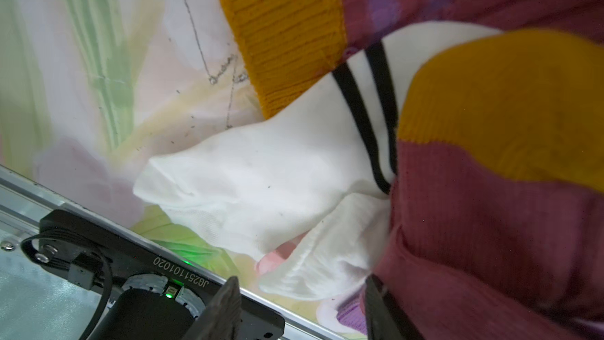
| fingertip-to-white sock seen at <263, 179> lateral offset | left by 0.02 m |
| gripper-frame vertical shift to the white sock seen at <263, 179> | up by 0.02 m |
